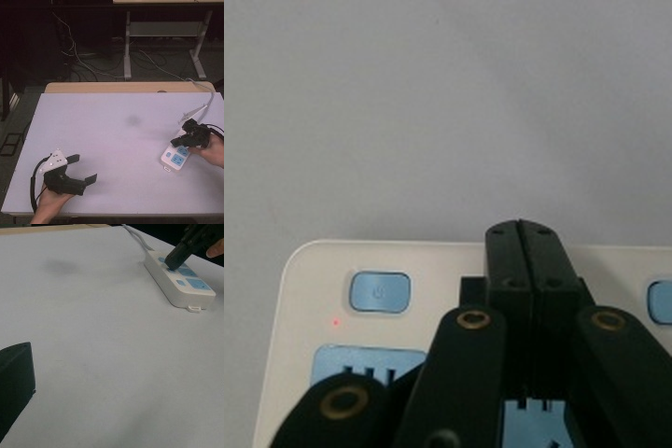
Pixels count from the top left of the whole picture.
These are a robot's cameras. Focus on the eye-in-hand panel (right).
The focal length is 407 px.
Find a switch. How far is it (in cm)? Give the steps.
Pixel: (380, 291)
Endpoints: (349, 291), (409, 291)
Size in pixels = 409 − 349 = 60 px
Physical size ≈ 1.8 cm
Distance = focal length × physical size ÷ size in pixels = 407 × 1.8 ÷ 60 = 12.2 cm
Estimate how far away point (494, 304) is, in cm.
7.6
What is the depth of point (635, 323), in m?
0.070
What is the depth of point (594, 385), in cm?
6.1
